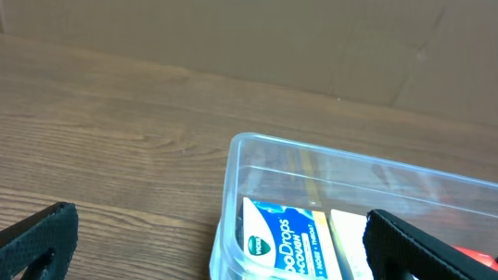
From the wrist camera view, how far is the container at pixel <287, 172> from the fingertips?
That's about 19.6 cm.

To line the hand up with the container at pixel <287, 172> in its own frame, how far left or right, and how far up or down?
Move the gripper 6.4 cm right and 10.0 cm down.

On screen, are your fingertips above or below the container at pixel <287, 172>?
The fingertips appear below the container at pixel <287, 172> in the image.

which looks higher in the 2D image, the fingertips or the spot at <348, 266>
In the 2D image, the fingertips appear higher than the spot at <348, 266>.

